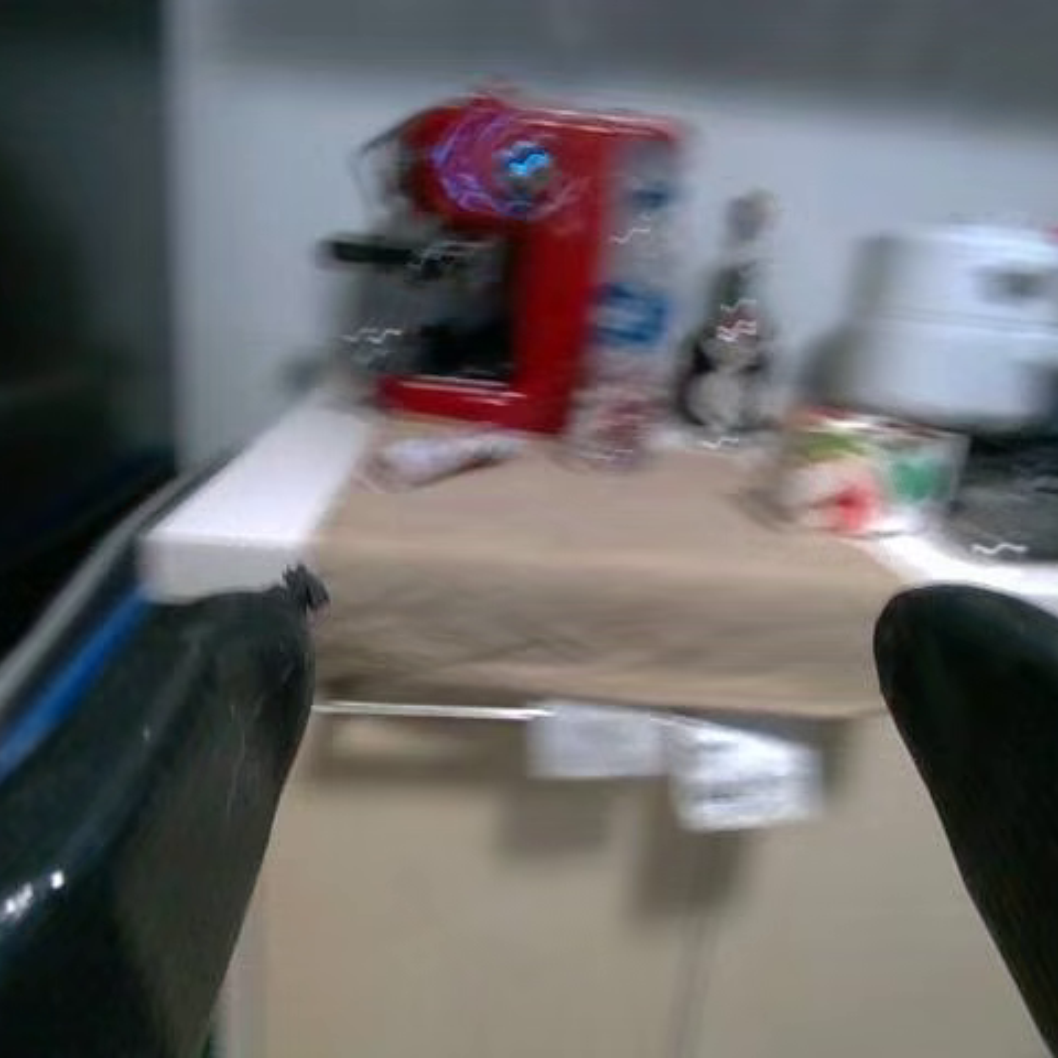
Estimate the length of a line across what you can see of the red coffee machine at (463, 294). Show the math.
Actual span: about 27.1 cm
Endpoints: (418, 410), (538, 107)
Span in the image = sqrt((538 - 418)^2 + (410 - 107)^2) = 326 px
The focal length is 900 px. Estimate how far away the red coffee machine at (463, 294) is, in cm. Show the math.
Depth = focal length * actual span / span in the image = 900 * 27.1 / 326 = 74.8 cm
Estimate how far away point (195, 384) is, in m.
0.949
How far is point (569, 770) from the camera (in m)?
0.477
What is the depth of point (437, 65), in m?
0.880
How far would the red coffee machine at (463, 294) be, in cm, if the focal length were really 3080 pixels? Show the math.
Depth = focal length * actual span / span in the image = 3080 * 27.1 / 326 = 256.0 cm
